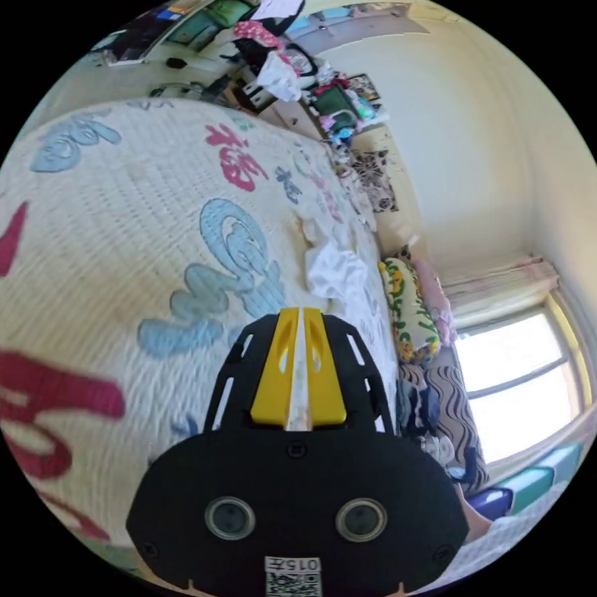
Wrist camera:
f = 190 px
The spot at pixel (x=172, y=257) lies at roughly 13.6 cm from the camera.
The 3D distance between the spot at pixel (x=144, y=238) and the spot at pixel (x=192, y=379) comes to 12.0 cm.
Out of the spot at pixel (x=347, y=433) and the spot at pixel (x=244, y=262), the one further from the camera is the spot at pixel (x=244, y=262).
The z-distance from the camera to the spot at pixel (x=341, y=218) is 72.5 cm.
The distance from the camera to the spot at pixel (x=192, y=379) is 12.5 cm.
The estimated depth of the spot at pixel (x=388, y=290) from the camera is 153.5 cm.
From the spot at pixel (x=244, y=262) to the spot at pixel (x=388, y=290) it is 157.9 cm.
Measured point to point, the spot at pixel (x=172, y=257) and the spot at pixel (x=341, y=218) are 72.0 cm apart.
